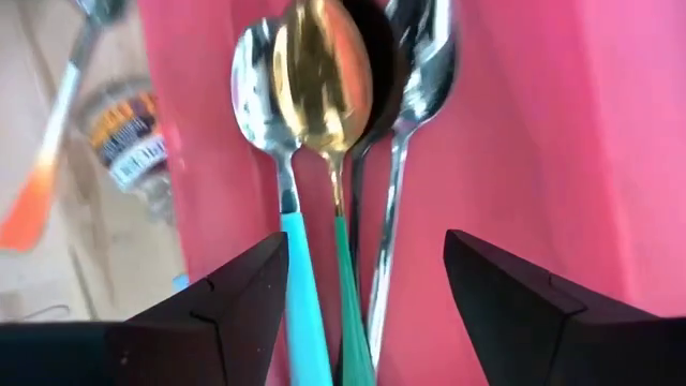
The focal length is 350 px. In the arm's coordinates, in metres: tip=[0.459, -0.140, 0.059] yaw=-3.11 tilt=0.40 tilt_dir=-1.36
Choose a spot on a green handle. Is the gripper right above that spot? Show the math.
Green handle: pixel (358, 370)
Going straight down, the gripper lands at: (372, 233)
Error right in the image ≈ -0.006 m
Error up in the image ≈ -0.060 m
Image right, in the arm's axes = (cos(yaw), sin(yaw)) = (cos(-3.11), sin(-3.11)) = (-1.000, -0.032)
Image up, in the arm's axes = (-sin(yaw), cos(yaw)) = (0.032, -1.000)
Move = error right × image right + error up × image up = -0.006 × (-1.000, -0.032) + (-0.060) × (0.032, -1.000) = (0.004, 0.060) m
Goal = tip + move = (0.459, -0.140) + (0.004, 0.060) = (0.463, -0.080) m
Length of the move = √(0.004² + 0.060²) = 0.060 m
Lined up (within 0.02 m)? 0.060 ≥ 0.02, so no
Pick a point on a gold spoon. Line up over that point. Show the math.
Gold spoon: pixel (319, 70)
Going straight down, the gripper lands at: (372, 233)
Error right in the image ≈ -0.020 m
Error up in the image ≈ 0.064 m
Image right, in the arm's axes = (cos(yaw), sin(yaw)) = (cos(-3.11), sin(-3.11)) = (-1.000, -0.032)
Image up, in the arm's axes = (-sin(yaw), cos(yaw)) = (0.032, -1.000)
Move = error right × image right + error up × image up = -0.020 × (-1.000, -0.032) + 0.064 × (0.032, -1.000) = (0.022, -0.063) m
Goal = tip + move = (0.459, -0.140) + (0.022, -0.063) = (0.481, -0.203) m
Length of the move = √(0.022² + (-0.063)²) = 0.067 m
Lined up already (within 0.02 m)? 0.067 ≥ 0.02, so no
